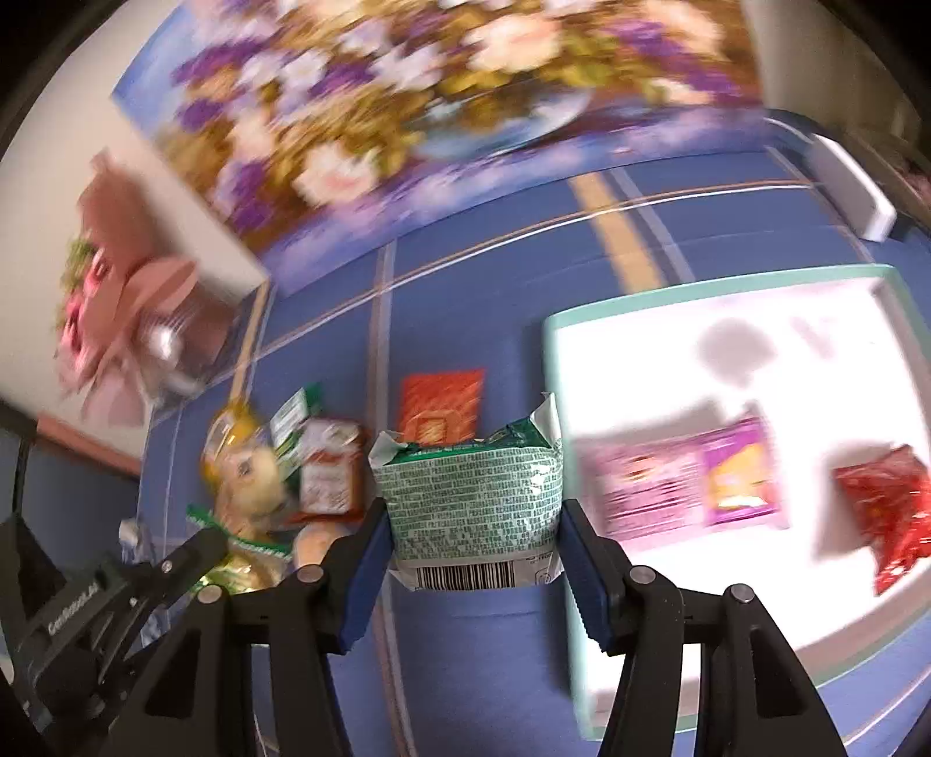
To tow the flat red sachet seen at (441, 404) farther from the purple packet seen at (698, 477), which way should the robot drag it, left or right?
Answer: left
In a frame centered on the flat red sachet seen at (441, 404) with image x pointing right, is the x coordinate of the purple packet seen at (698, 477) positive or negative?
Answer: positive
